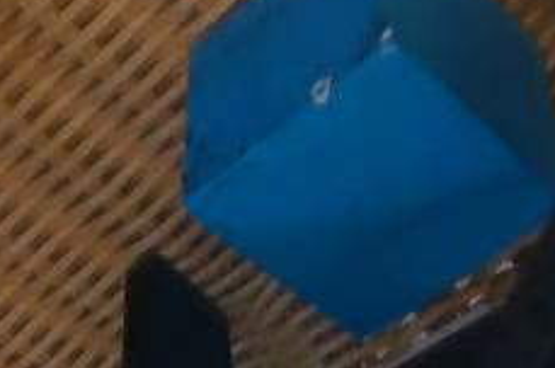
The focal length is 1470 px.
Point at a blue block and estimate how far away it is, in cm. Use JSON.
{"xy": [379, 148], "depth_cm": 24.5}
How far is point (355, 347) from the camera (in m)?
0.336
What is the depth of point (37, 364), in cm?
35.9
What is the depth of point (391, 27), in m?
0.233
